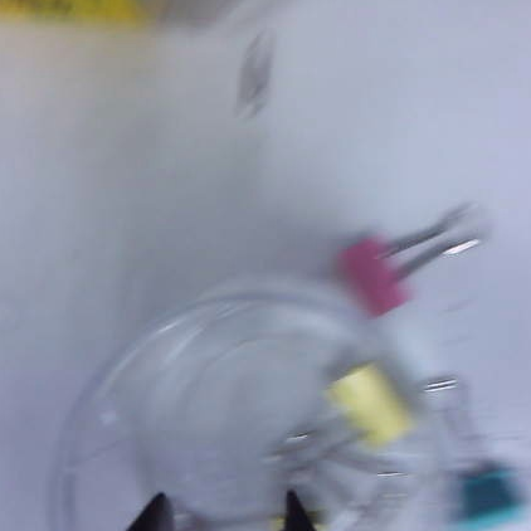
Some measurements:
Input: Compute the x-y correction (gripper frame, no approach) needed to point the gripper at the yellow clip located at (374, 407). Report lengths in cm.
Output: Right: 3.8 centimeters, down: 5.6 centimeters
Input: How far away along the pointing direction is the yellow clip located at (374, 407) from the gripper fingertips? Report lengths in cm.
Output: 8.0 centimeters
